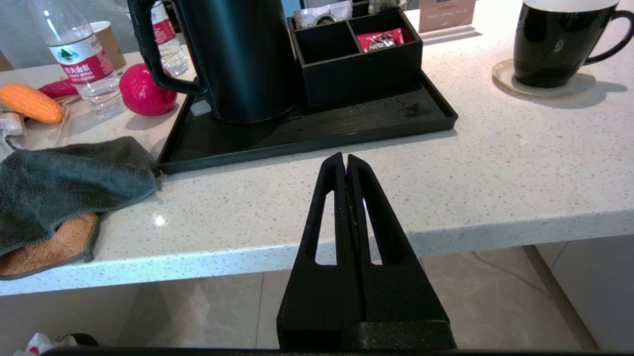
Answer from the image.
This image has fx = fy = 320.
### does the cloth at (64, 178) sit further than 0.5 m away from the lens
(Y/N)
N

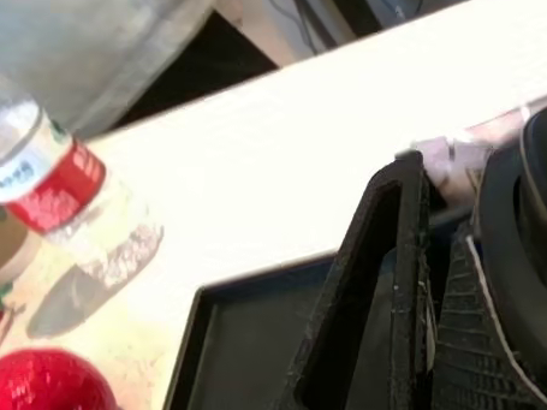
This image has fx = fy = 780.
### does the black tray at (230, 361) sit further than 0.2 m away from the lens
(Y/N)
Y

